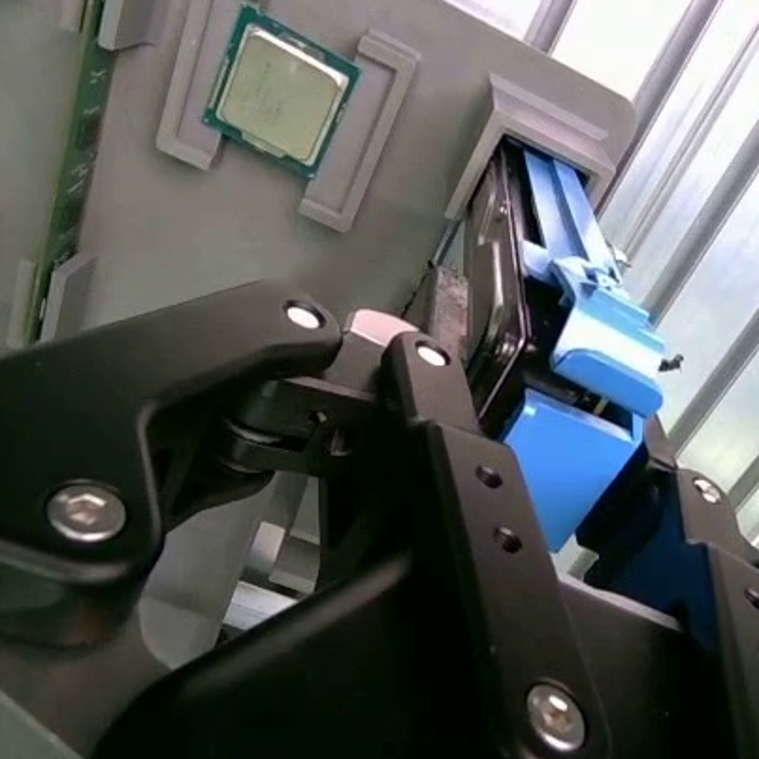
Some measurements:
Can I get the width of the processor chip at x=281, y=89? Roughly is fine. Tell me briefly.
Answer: The real-world width of the processor chip at x=281, y=89 is close to 4 cm.
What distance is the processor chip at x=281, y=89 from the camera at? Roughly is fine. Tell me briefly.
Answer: The estimated depth of the processor chip at x=281, y=89 from the camera is 22 cm.
